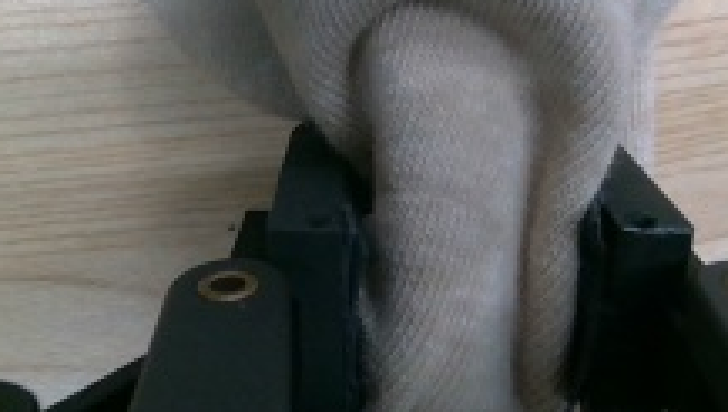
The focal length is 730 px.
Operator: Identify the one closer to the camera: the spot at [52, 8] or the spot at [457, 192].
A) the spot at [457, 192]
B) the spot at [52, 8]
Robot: A
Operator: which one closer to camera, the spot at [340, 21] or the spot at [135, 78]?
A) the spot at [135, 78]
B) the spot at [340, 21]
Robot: B
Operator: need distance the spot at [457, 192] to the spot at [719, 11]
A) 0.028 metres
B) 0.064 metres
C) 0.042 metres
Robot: B
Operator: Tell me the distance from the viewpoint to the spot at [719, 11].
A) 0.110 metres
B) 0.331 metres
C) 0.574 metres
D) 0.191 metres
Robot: A
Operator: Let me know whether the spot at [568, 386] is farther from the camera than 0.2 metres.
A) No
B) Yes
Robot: A
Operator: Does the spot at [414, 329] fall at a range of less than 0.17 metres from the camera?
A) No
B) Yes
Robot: B
